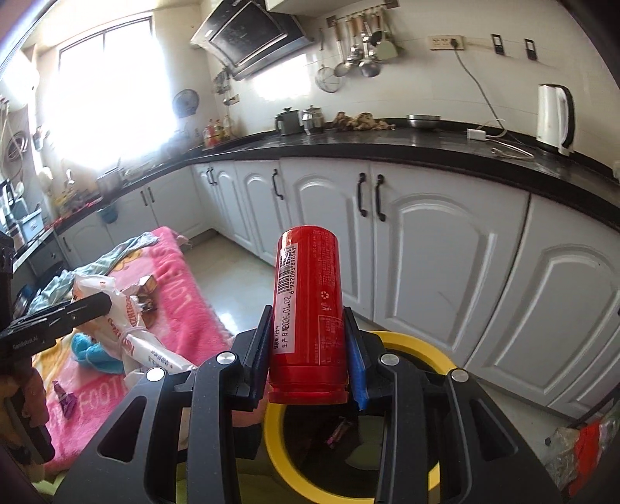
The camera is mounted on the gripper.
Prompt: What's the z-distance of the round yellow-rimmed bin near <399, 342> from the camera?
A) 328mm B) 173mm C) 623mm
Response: A)

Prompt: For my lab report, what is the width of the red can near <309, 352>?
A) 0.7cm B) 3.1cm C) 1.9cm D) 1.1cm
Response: B)

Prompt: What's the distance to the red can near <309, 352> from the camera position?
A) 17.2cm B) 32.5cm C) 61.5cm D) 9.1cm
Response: D)

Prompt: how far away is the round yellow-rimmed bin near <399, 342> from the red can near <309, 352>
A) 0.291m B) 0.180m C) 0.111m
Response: A)

